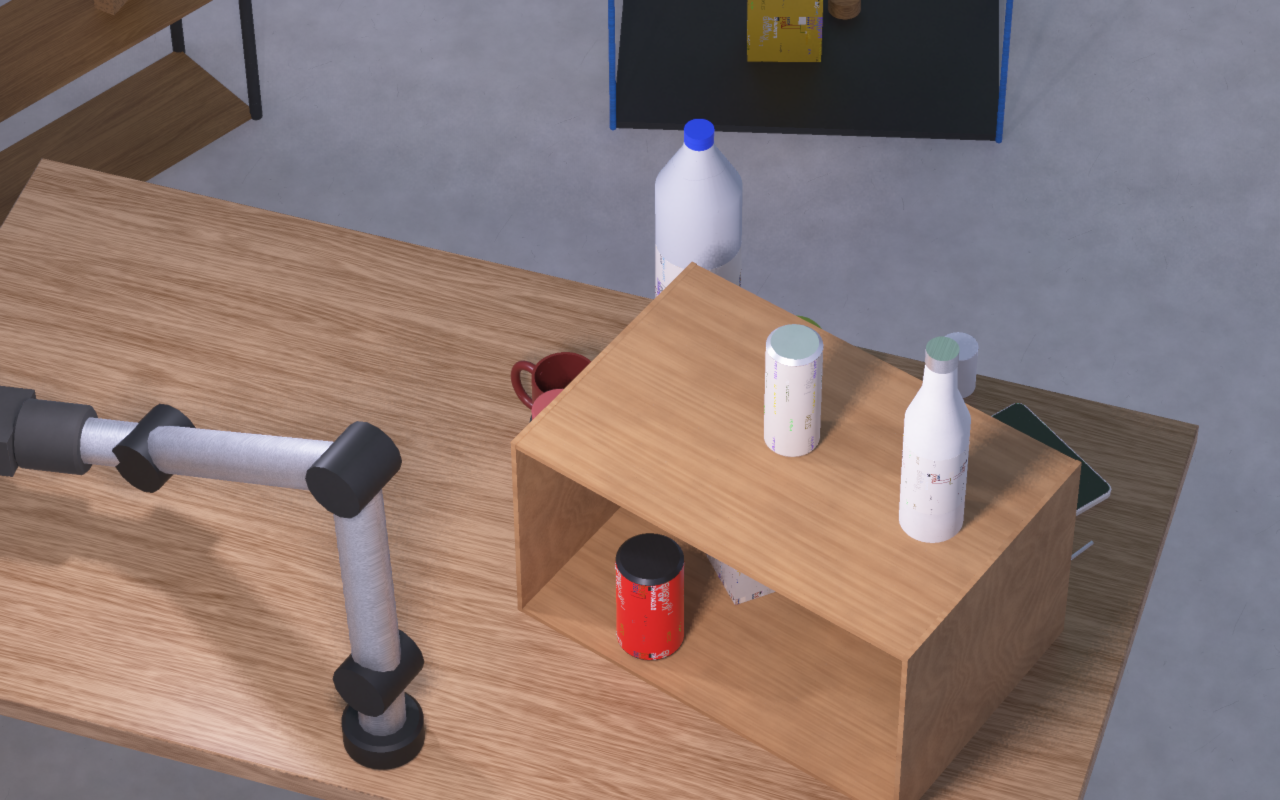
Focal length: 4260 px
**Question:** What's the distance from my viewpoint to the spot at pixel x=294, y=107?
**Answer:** Approximately 5.77m.

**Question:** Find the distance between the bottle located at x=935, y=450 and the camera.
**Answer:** Around 3.84m.

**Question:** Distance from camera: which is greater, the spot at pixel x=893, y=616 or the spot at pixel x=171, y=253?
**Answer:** The spot at pixel x=171, y=253 sits farther back.

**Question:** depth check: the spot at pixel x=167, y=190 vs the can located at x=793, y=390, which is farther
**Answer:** The spot at pixel x=167, y=190, I'd say.

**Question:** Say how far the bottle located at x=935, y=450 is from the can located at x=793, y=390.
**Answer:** Looks like 0.17m.

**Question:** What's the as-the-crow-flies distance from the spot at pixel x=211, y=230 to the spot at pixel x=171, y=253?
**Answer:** Estimated: 0.05m.

